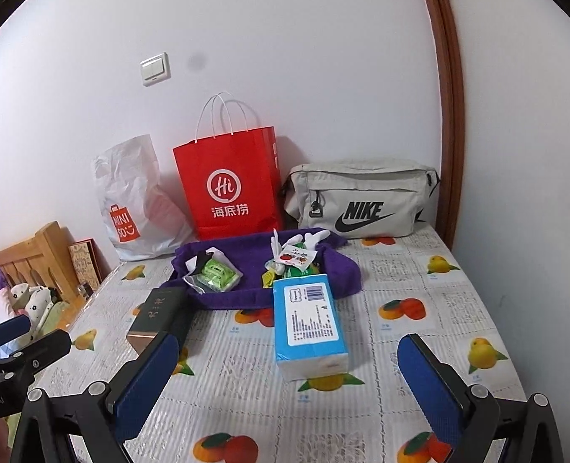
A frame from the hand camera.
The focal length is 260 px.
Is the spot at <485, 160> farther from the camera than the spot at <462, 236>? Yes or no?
no

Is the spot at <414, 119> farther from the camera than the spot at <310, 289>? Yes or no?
yes

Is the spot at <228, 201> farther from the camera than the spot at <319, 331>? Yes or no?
yes

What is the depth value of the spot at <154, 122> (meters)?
0.649 meters

